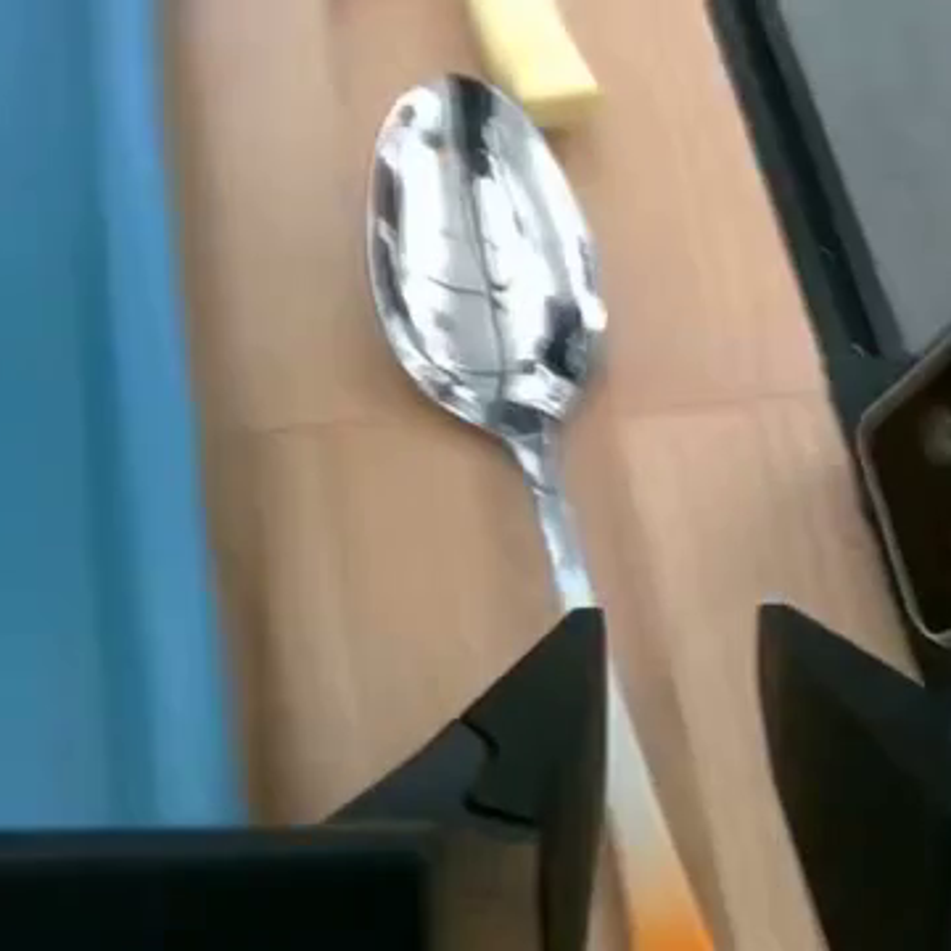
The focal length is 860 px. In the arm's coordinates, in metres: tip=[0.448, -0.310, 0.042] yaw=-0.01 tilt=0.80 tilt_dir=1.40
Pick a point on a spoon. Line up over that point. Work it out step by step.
Spoon: pixel (484, 260)
Spot straight below the gripper: (618, 693)
Offset right in the picture ≈ -0.028 m
Offset up in the picture ≈ 0.071 m
Picture right, in the arm's axes = (cos(yaw), sin(yaw)) = (cos(-0.01), sin(-0.01)) = (1.000, -0.010)
Picture up, in the arm's axes = (-sin(yaw), cos(yaw)) = (0.010, 1.000)
Move = offset right × picture right + offset up × picture up = -0.028 × (1.000, -0.010) + 0.071 × (0.010, 1.000) = (-0.027, 0.071) m
Goal = tip + move = (0.448, -0.310) + (-0.027, 0.071) = (0.421, -0.239) m
Distance to move = √((-0.027)² + 0.071²) = 0.076 m
Lined up to begin with (within 0.02 m)? 0.076 ≥ 0.02, so no
